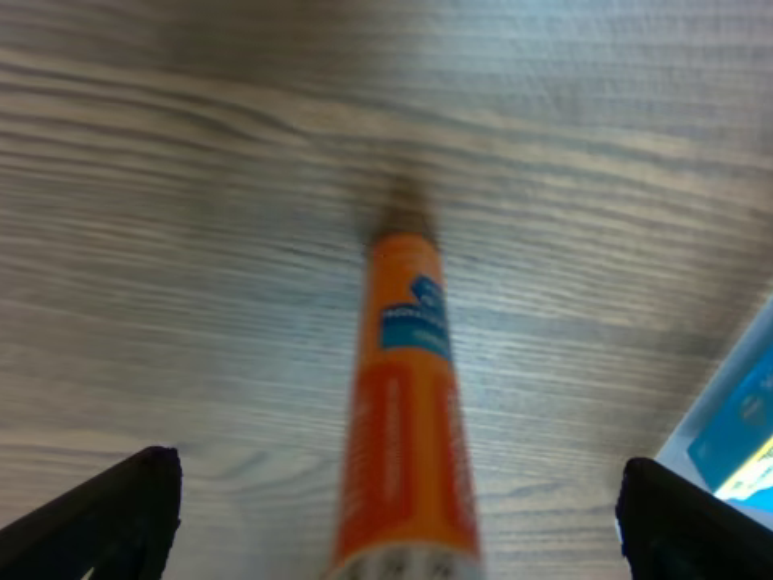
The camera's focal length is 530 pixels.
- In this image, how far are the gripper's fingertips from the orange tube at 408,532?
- approximately 1.3 cm
